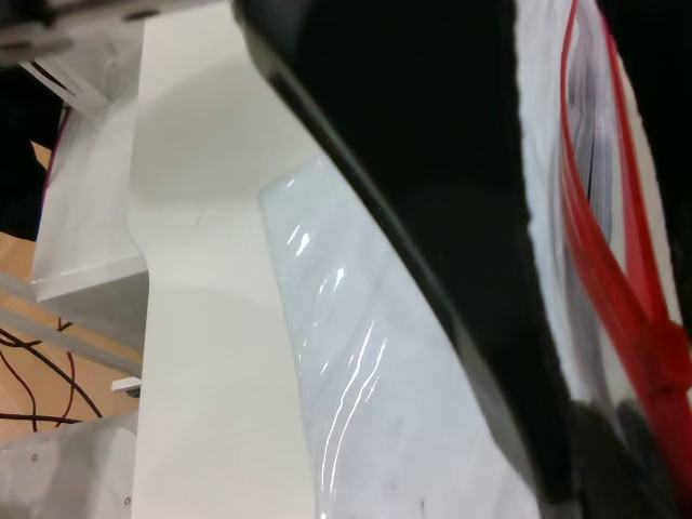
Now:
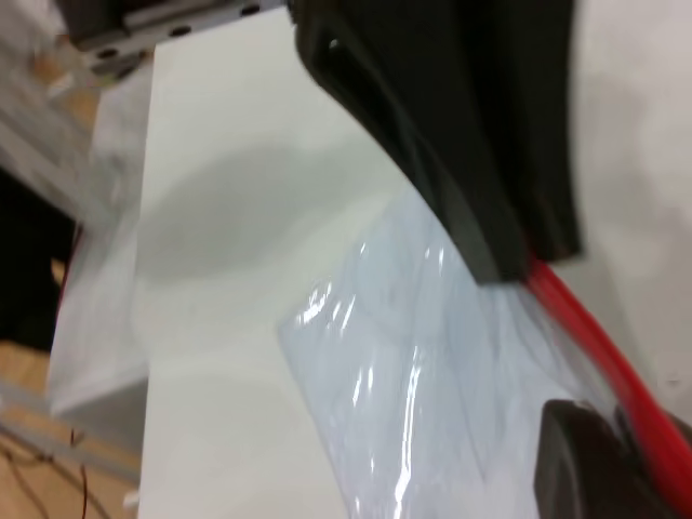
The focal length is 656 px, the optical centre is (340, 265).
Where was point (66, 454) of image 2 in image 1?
[52, 341]
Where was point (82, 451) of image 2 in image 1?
[71, 337]
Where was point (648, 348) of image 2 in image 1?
out of view
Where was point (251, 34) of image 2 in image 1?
out of view
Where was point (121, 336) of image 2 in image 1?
[112, 226]
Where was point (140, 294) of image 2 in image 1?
[140, 190]
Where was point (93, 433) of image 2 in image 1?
[82, 322]
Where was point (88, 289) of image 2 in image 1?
[76, 173]
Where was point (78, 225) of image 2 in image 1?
[66, 102]
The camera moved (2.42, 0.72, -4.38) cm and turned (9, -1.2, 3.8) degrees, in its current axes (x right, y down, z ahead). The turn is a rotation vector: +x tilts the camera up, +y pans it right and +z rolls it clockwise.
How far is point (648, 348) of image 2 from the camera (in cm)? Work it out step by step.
Same point in image 1: out of view, so can't triangulate
Estimated depth ≈ 30.5 cm
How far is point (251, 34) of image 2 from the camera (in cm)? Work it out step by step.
Same point in image 1: out of view, so can't triangulate
Estimated depth ≈ 62.2 cm
